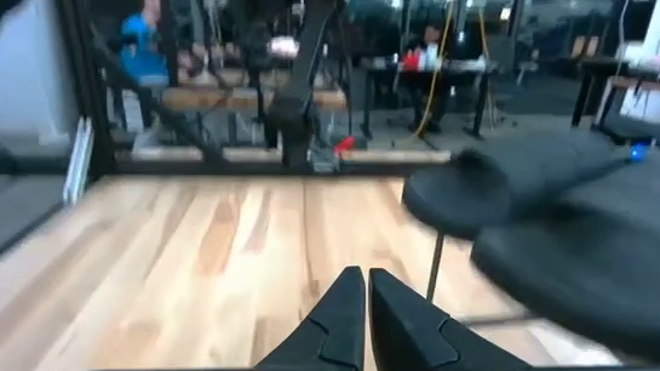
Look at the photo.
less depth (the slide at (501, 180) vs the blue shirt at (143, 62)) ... The slide.
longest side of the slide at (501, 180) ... 128 millimetres.
